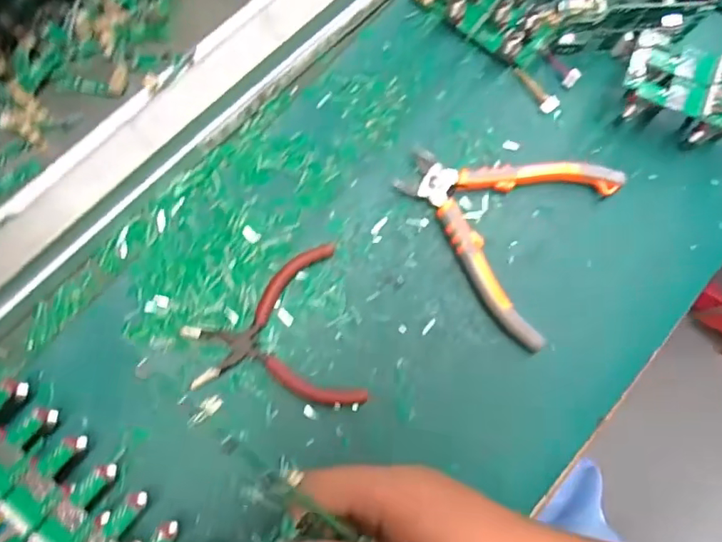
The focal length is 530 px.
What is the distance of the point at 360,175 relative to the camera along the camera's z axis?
0.377 m

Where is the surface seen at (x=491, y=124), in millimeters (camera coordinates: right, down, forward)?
(96, -108, 389)

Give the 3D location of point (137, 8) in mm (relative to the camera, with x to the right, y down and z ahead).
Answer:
(-160, -187, 378)

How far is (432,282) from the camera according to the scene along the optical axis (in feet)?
1.197

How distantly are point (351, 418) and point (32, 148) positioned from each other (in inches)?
10.86

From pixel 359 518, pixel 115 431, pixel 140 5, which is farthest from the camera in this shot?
pixel 140 5

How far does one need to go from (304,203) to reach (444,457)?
0.638 ft

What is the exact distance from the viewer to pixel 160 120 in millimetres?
348

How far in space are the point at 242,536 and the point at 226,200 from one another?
22.0cm

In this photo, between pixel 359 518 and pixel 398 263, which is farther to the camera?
pixel 398 263

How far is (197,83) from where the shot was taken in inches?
14.11

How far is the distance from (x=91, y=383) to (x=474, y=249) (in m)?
0.270

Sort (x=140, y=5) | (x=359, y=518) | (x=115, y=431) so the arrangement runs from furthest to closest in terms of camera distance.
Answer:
(x=140, y=5) > (x=115, y=431) > (x=359, y=518)

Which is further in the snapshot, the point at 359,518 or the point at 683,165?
the point at 683,165

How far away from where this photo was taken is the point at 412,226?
14.67 inches

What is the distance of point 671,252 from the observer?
0.373m

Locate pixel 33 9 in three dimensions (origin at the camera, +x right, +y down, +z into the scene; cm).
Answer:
(-22.8, -18.3, 36.9)

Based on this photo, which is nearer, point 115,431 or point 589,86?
point 115,431

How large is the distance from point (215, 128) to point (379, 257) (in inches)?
5.68

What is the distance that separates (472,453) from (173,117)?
0.295 metres

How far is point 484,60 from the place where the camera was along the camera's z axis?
398mm

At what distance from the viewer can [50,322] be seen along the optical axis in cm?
35.3

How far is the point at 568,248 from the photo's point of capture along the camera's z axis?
0.371m
